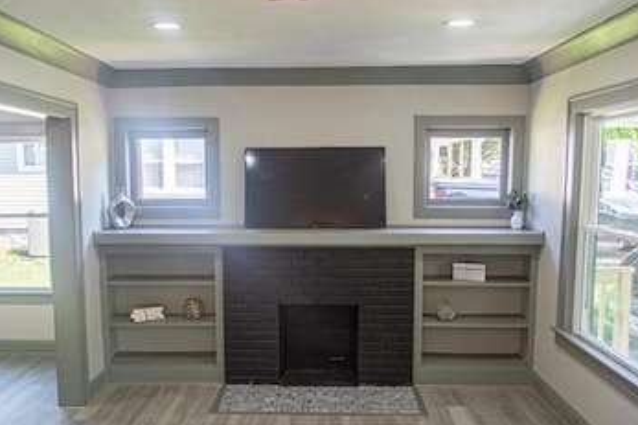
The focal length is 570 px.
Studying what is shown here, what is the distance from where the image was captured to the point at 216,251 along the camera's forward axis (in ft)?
15.0

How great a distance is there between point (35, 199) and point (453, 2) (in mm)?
4292

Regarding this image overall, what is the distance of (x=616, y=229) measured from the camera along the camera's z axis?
3516mm

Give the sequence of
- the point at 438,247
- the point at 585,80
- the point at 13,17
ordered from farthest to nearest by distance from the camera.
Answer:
1. the point at 438,247
2. the point at 585,80
3. the point at 13,17

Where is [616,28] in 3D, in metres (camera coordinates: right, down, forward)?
(1.66, -1.02, 3.24)

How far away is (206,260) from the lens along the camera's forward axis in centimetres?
485

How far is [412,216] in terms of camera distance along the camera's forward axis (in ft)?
16.1

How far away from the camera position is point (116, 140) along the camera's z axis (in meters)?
4.85

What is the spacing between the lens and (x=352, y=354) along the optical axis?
4781 millimetres

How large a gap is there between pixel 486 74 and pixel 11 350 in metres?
5.04

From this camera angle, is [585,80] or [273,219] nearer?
[585,80]

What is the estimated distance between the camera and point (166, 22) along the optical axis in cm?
327

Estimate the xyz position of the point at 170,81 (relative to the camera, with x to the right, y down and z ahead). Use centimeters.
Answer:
(-126, -109, 479)

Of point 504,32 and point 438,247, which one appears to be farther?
point 438,247

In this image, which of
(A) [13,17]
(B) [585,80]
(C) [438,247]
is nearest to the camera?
(A) [13,17]

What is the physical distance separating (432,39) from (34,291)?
169 inches

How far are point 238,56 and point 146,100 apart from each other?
1063 millimetres

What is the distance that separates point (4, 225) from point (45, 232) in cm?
39

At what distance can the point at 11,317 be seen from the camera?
5.37 metres

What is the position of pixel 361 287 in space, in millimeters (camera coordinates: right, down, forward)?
(335, 609, 4540)

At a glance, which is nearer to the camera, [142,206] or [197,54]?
[197,54]

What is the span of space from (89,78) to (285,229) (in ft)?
6.36

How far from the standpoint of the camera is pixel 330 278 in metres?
4.53
